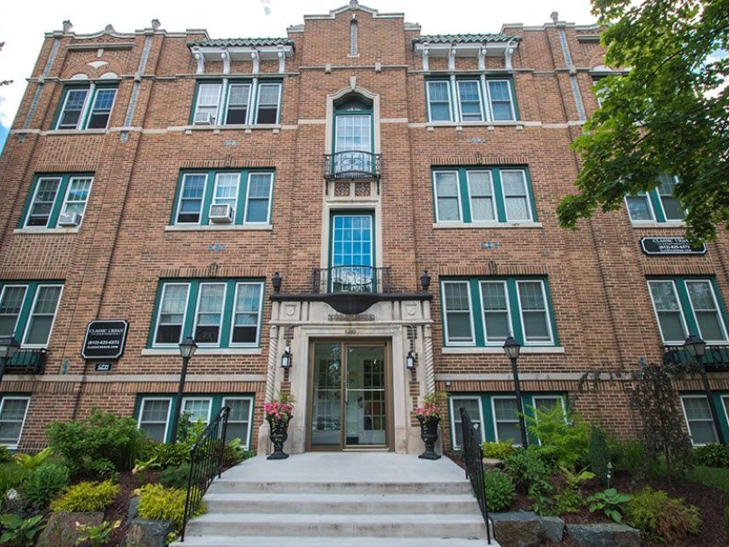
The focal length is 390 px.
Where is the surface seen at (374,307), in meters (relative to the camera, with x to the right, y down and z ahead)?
(0.28, 0.93, 10.45)

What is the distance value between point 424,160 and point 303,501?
1032 centimetres

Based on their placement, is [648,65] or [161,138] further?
[161,138]

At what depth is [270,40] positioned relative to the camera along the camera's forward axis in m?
14.2

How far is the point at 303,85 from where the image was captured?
44.6ft

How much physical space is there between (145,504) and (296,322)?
17.5 ft

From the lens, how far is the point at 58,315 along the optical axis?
11054 mm

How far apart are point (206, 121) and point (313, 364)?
934cm

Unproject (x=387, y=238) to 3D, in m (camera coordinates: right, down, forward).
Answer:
(0.70, -1.05, 11.45)

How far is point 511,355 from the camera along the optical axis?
8756 mm

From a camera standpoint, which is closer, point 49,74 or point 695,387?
point 695,387

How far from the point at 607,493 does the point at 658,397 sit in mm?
1942

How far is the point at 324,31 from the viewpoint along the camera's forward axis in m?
14.4

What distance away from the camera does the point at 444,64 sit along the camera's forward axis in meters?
14.2

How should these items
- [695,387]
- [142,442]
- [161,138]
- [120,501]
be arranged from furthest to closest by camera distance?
[161,138]
[695,387]
[142,442]
[120,501]

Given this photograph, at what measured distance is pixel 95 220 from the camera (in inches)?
475

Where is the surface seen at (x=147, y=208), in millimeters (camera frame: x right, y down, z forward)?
(-6834, -2054, 12216)

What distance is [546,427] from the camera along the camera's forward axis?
286 inches

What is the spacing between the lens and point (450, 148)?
1284 cm

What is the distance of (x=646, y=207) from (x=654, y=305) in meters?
3.24

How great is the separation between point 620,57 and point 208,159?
11651mm

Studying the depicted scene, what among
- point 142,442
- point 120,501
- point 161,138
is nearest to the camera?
point 120,501

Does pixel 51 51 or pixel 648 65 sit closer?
pixel 648 65
